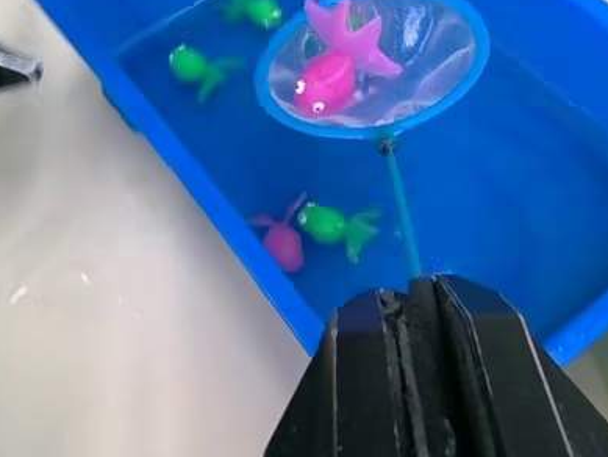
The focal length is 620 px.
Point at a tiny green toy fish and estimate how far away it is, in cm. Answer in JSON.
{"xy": [189, 66], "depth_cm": 33.1}
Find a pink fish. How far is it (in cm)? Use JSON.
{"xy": [325, 86], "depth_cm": 21.3}
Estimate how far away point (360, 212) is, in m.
0.293
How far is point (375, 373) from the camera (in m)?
0.068
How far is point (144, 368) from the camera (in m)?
0.295
